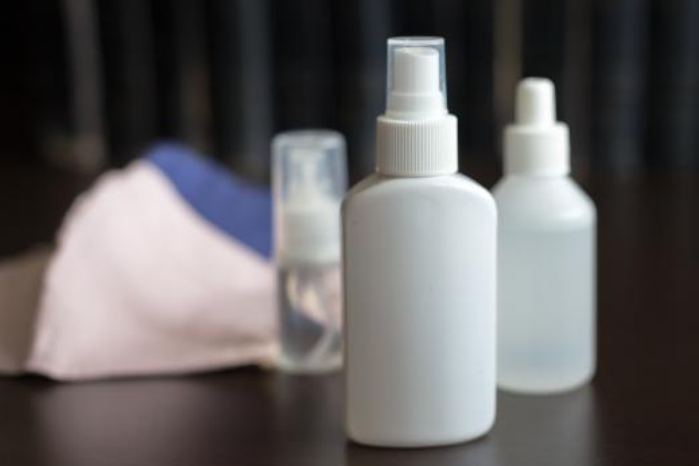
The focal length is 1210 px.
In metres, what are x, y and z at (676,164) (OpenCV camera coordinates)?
(0.33, -0.07, 1.21)

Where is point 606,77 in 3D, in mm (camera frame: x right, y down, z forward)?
(256, -155, 1200)

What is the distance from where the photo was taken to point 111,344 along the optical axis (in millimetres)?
643

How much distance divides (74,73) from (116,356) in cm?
82

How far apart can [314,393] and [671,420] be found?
171mm

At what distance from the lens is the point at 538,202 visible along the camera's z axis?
1.86 ft

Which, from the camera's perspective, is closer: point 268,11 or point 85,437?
point 85,437

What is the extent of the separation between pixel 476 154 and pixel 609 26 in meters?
0.20

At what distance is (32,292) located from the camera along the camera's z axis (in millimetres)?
724

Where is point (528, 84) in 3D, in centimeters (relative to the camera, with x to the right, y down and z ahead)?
(8, -7, 57)

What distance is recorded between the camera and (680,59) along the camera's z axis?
117 centimetres

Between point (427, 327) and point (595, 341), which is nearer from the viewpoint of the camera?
point (427, 327)

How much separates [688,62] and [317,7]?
40 centimetres

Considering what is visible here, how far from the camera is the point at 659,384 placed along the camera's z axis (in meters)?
0.59

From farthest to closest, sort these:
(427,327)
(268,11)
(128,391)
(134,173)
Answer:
(268,11) > (134,173) > (128,391) > (427,327)

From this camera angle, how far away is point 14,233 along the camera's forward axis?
0.91m

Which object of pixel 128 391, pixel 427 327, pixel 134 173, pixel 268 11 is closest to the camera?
pixel 427 327

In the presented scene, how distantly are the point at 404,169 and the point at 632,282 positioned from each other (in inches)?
12.1

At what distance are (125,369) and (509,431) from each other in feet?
0.67

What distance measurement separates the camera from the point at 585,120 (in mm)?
1240

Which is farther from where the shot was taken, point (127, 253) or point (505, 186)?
point (127, 253)

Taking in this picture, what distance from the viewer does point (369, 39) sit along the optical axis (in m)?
1.29

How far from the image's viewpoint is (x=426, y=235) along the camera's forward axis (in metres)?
0.50
